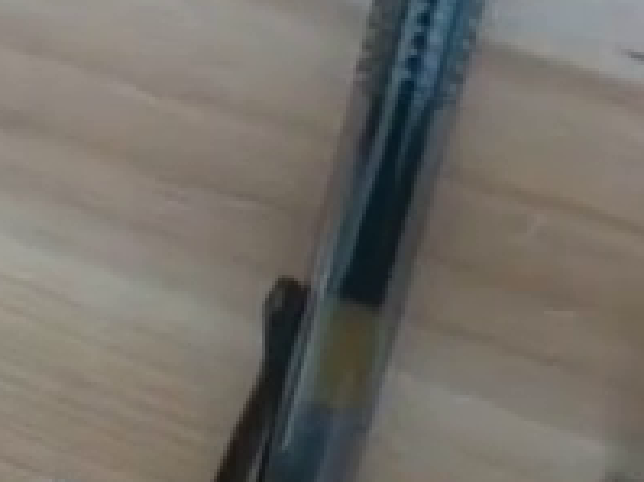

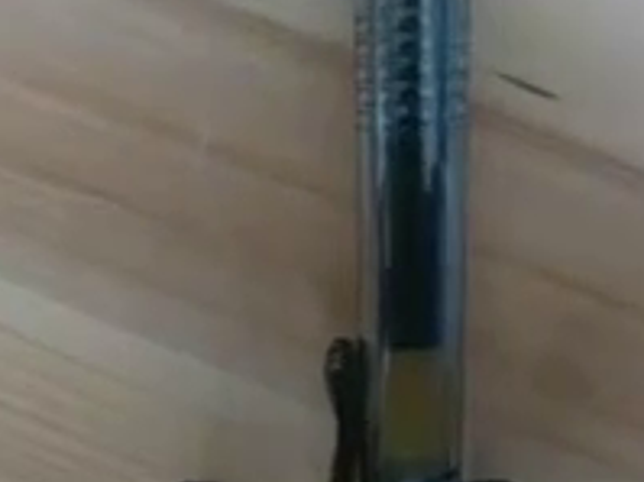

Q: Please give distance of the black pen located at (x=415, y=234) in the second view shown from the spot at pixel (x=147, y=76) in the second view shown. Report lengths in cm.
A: I'd say 2.4 centimeters.
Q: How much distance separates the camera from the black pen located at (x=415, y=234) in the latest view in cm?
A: Its depth is about 7.7 centimeters.
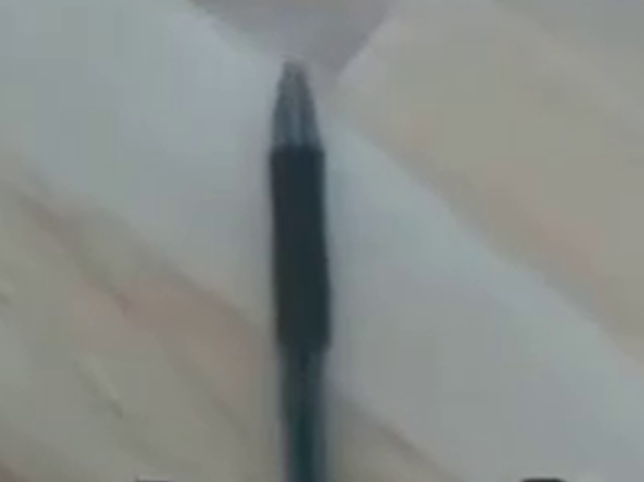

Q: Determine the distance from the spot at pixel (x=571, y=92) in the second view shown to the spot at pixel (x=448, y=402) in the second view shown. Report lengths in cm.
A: Close to 2.5 centimeters.
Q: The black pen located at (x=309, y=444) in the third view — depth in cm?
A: Maybe 21.2 centimeters.
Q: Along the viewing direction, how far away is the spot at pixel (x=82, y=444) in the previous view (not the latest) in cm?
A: I'd say 8.7 centimeters.
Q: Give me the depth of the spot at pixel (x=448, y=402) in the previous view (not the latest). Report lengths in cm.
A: Roughly 8.0 centimeters.
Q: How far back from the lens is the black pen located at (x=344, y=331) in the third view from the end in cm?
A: Roughly 9.6 centimeters from the viewpoint.
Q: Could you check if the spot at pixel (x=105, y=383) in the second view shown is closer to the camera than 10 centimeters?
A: Yes
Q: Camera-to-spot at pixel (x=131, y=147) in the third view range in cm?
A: About 21.2 centimeters from the camera.
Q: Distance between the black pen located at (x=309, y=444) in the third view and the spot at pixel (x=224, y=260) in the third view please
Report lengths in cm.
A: Roughly 4.1 centimeters in a straight line.
